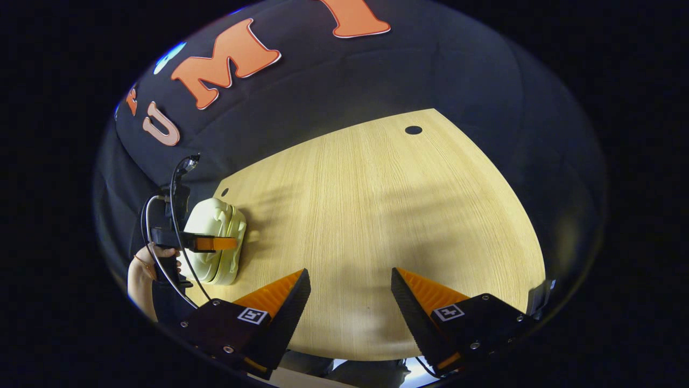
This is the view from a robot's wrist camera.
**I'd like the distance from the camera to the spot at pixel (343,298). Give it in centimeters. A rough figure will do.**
About 27 centimeters from the camera.

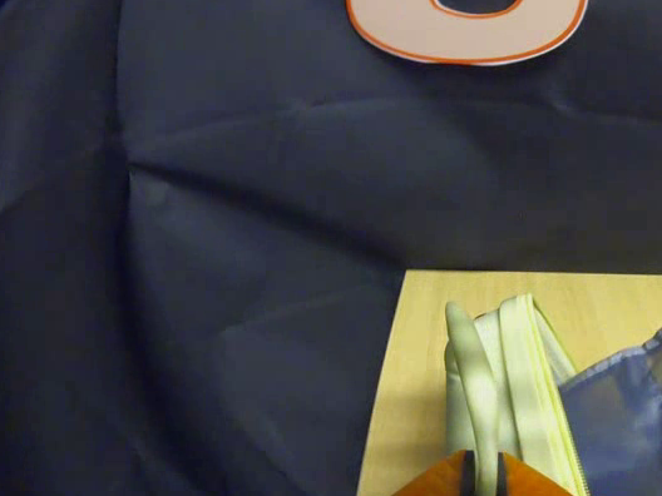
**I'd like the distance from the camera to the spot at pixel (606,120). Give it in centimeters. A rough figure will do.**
About 43 centimeters from the camera.

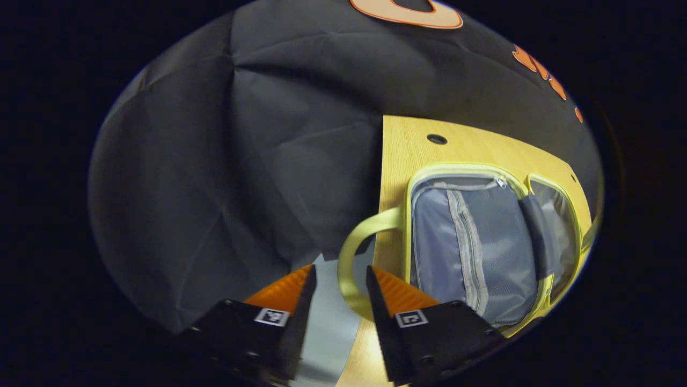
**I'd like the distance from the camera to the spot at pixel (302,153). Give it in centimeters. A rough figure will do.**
About 53 centimeters from the camera.

